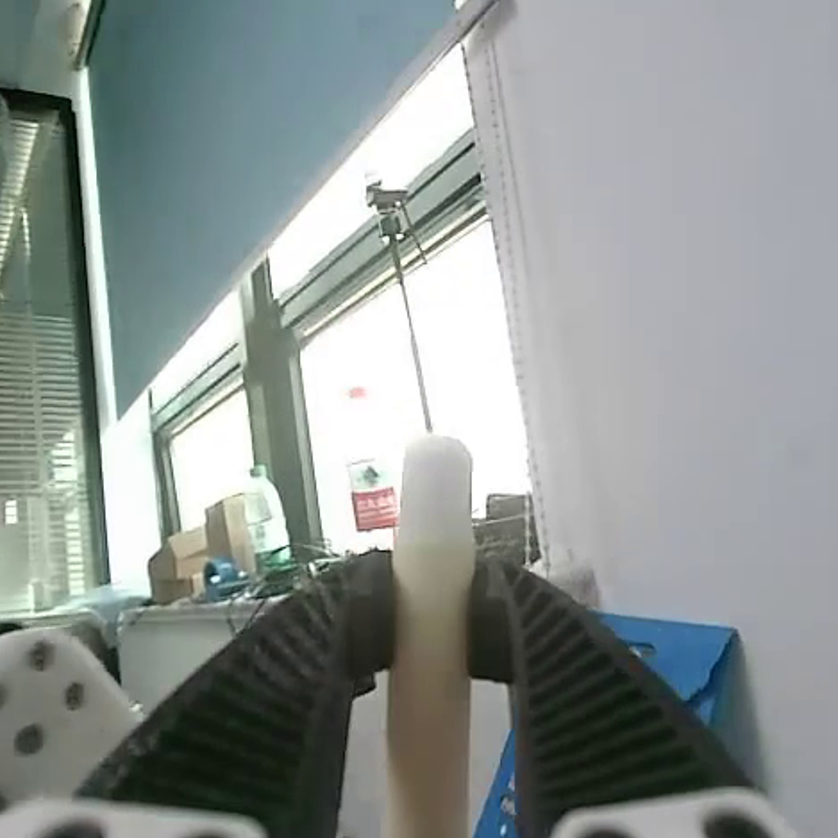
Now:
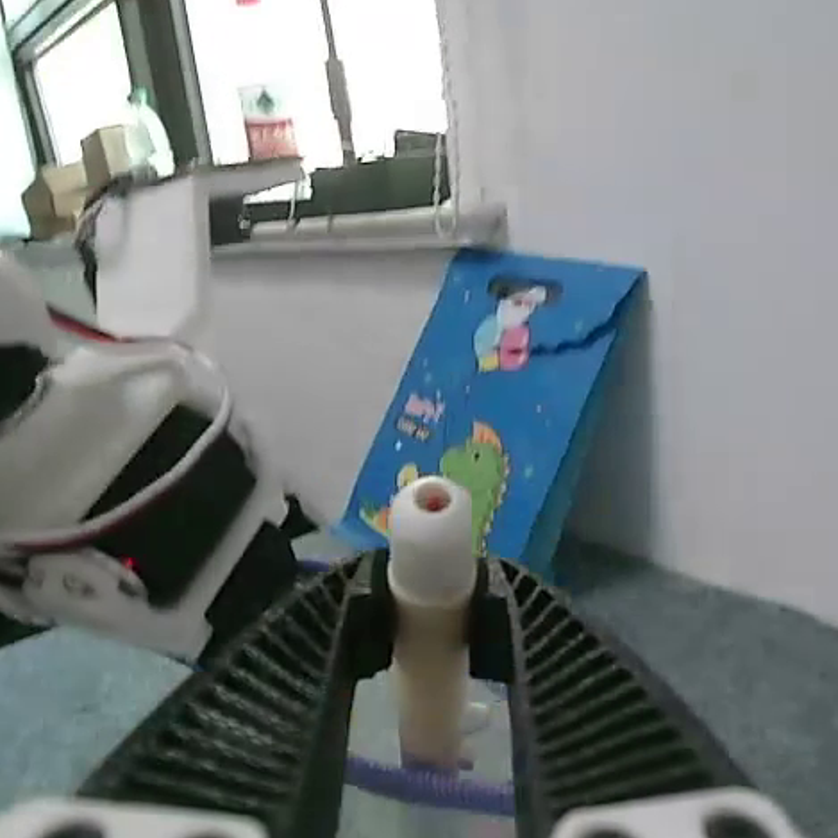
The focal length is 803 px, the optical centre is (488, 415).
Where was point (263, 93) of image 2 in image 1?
[369, 468]
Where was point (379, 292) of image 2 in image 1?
hidden
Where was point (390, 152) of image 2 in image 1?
[482, 516]
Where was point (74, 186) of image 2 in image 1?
[194, 550]
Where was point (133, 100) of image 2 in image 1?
[254, 474]
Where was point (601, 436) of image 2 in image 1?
hidden
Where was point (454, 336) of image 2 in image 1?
hidden
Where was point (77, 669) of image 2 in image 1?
out of view
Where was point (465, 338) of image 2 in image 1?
hidden
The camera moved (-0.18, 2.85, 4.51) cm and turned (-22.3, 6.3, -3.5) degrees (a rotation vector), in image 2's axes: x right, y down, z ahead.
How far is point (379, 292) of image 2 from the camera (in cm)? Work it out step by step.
Match in image 1: hidden, so can't triangulate
Depth ≈ 79.2 cm
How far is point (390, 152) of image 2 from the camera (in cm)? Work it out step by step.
Match in image 1: (482, 516)
Lens distortion: small
With the camera's turn undone = (482, 516) rotated by (22.3, -6.3, 3.5) degrees = (394, 194)
Disparity in y = 194 - 152 = 42 px
Pixels from centre = 194 - 415 = -221 px
Depth = (focal length * move down - pixels from centre * move ahead) / disparity = (803 * 2.85 - (-221) * 4.51) / 42 = (2288.55 - (-996.71)) / 42 = 3285.26 / 42 = 78.2 cm
